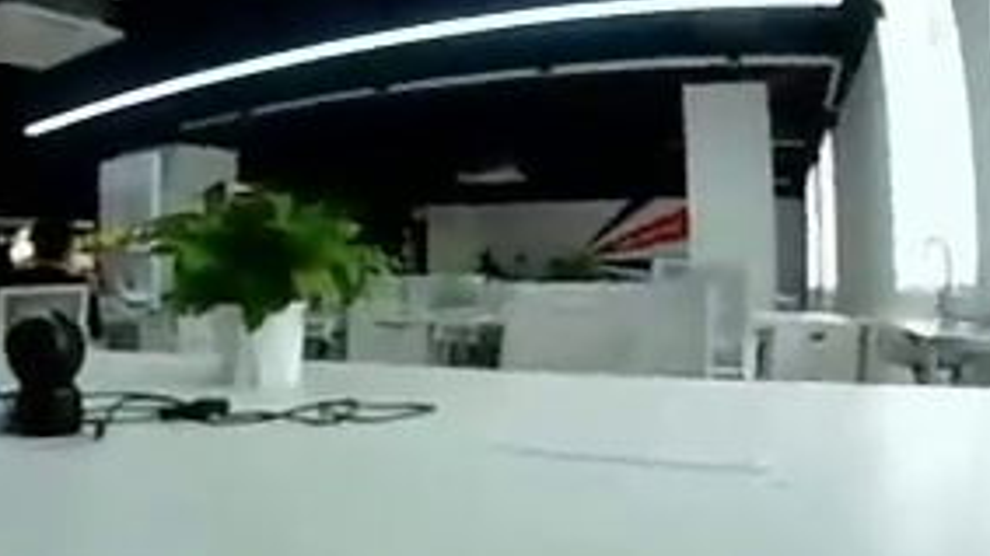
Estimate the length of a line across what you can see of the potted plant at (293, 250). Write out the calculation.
Physical span ≈ 25.5 cm
Endpoints: (212, 313), (343, 213)
Apparent span = √((343 − 212)² + (313 − 213)²) = 165 px
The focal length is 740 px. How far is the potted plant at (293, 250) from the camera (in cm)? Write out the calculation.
Depth = focal length × physical span ÷ apparent span = 740 × 25.5 ÷ 165 = 114.4 cm
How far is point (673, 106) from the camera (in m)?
5.408
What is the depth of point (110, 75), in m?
4.896
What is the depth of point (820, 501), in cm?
47.5
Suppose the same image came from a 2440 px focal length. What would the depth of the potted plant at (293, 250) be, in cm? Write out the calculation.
Depth = focal length × physical span ÷ apparent span = 2440 × 25.5 ÷ 165 = 377.1 cm
